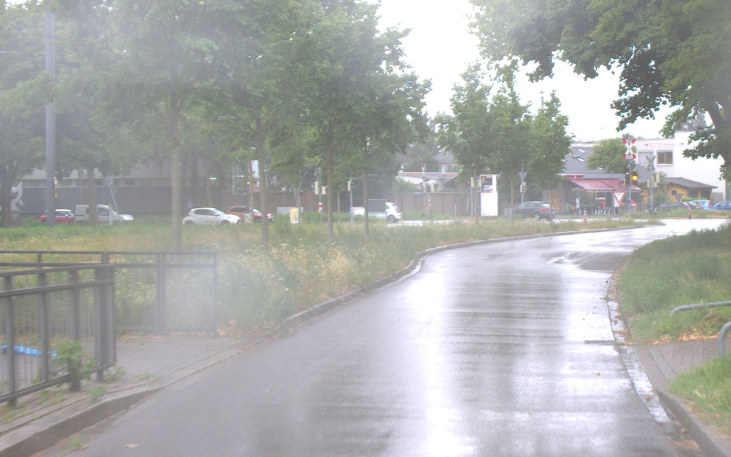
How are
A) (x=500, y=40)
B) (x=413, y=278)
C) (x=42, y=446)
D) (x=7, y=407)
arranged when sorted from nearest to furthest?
(x=42, y=446) → (x=7, y=407) → (x=413, y=278) → (x=500, y=40)

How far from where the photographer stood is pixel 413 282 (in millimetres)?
27854

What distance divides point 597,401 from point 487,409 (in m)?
1.32

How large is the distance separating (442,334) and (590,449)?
318 inches

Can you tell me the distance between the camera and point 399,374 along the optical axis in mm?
13451

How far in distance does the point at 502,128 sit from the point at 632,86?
1914cm

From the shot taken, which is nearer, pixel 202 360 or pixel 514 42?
pixel 202 360

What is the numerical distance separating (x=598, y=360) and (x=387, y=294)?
9885 mm

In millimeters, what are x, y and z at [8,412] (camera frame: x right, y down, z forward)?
(-2391, 1224, 10081)

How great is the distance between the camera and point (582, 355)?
15.8 m

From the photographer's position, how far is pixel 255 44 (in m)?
20.6

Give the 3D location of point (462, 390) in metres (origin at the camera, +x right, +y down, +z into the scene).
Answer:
(0.82, 1.35, 12.63)

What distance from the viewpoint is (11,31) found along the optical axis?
7632 centimetres

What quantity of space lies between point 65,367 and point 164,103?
9.51 m

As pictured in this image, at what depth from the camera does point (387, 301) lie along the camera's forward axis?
2291 centimetres

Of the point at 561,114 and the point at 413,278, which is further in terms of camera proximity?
the point at 561,114

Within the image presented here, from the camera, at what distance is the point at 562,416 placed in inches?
426

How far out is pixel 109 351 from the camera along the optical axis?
40.6ft

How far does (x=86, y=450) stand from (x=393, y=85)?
78.6ft

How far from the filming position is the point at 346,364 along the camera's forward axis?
14550mm

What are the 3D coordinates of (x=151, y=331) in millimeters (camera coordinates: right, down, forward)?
(-2345, 1123, 16491)

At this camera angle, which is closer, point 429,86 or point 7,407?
point 7,407

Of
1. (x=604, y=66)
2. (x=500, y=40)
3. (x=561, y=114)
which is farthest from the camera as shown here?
(x=561, y=114)
